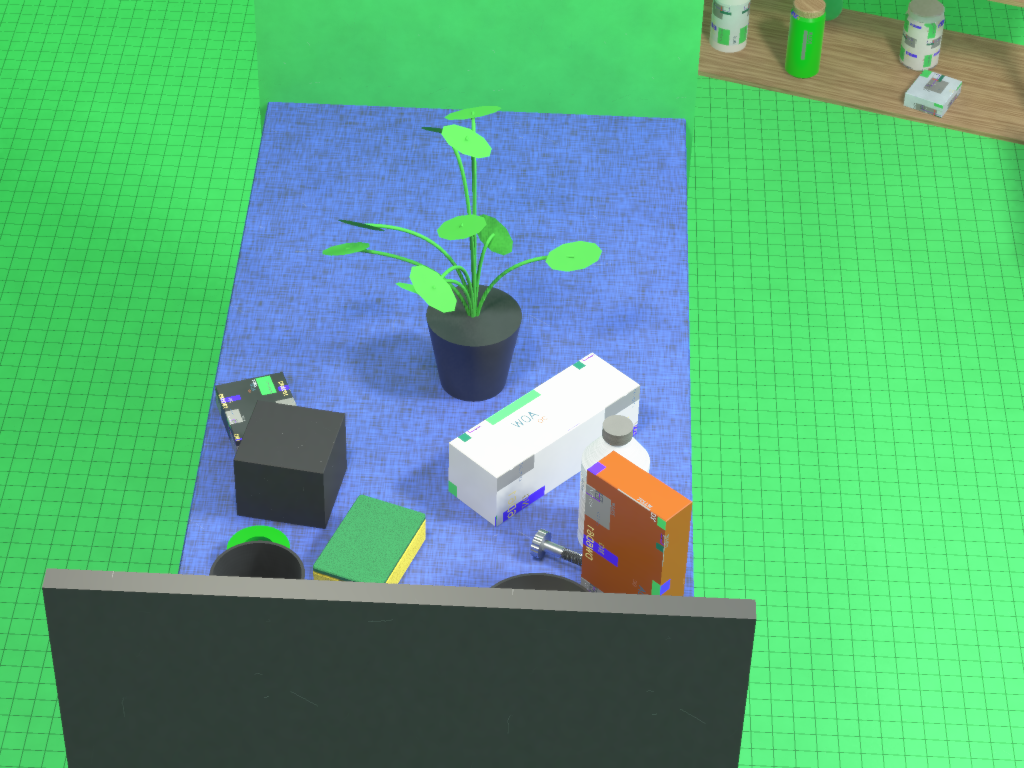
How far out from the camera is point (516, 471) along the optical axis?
2.56 m

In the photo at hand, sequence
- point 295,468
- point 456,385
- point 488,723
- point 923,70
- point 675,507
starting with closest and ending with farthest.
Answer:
point 488,723 → point 675,507 → point 295,468 → point 456,385 → point 923,70

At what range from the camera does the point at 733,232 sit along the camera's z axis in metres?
4.16

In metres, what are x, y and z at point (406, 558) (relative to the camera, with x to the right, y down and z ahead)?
(-0.104, 0.172, 2.527)

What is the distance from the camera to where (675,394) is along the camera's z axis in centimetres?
274.2

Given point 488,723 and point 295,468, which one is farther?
point 295,468

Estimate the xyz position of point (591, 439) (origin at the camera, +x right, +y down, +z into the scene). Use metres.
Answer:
(0.082, 0.057, 2.634)

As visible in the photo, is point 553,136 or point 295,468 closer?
point 295,468

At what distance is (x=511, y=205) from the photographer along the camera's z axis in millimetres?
2982

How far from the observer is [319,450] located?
2.55m

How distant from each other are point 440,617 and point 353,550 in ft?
2.01

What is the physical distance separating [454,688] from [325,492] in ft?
2.04

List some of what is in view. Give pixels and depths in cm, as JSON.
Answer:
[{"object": "box", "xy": [633, 531], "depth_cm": 239.6}]

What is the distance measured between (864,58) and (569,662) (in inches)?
108.72

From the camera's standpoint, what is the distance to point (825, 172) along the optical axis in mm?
4281

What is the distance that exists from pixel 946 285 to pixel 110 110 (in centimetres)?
144.0

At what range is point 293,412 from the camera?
2592 millimetres

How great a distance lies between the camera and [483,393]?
8.920 ft
